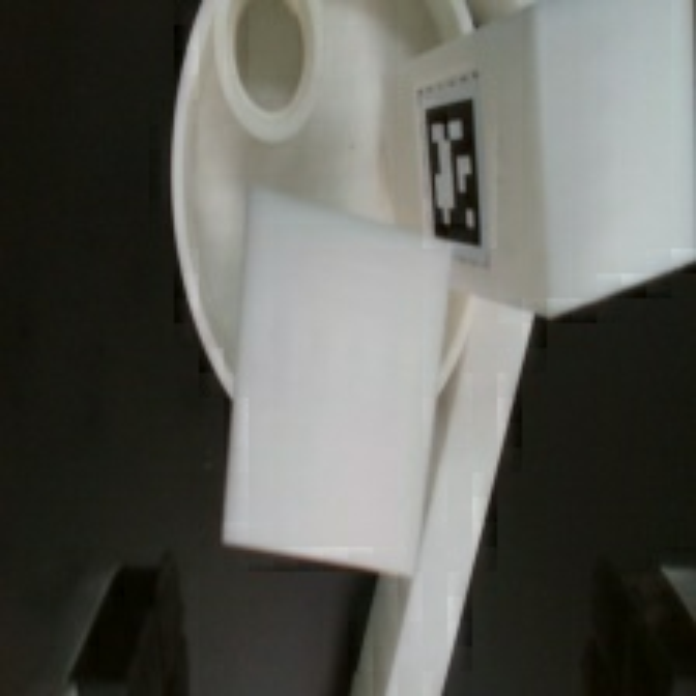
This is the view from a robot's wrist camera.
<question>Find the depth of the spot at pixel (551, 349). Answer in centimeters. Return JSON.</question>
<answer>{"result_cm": 20.6}</answer>
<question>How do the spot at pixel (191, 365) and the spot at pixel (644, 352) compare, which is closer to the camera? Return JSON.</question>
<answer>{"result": "spot at pixel (191, 365)"}</answer>
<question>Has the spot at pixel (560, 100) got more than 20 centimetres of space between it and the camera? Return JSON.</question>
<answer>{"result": false}</answer>
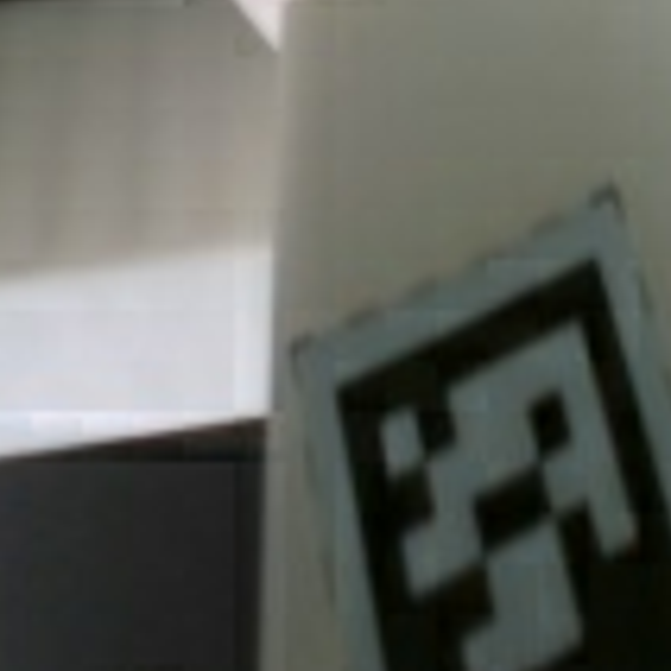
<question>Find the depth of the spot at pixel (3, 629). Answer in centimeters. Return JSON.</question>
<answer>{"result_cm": 22.3}</answer>
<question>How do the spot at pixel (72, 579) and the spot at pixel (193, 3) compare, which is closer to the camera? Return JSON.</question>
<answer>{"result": "spot at pixel (193, 3)"}</answer>
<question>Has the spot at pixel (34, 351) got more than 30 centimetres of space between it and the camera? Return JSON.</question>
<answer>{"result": false}</answer>
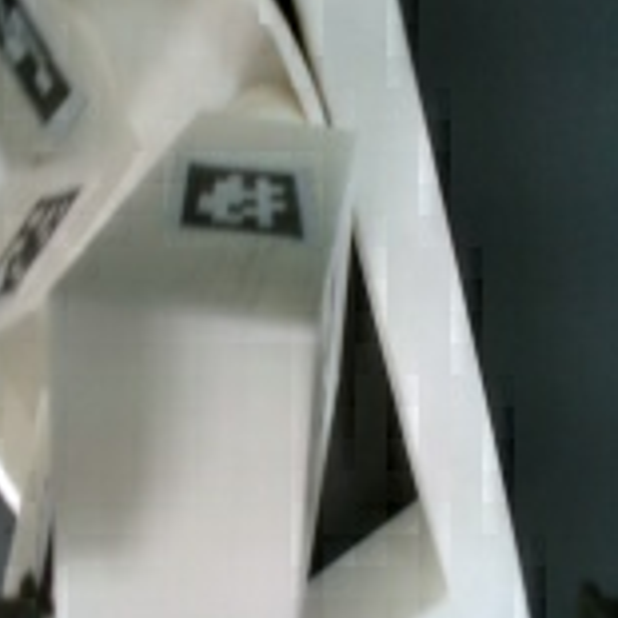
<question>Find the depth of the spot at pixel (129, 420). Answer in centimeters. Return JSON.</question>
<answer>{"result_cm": 8.4}</answer>
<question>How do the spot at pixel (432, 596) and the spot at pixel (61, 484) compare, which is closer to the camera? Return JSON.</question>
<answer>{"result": "spot at pixel (61, 484)"}</answer>
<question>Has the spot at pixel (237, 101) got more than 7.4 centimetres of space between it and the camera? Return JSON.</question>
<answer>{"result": true}</answer>
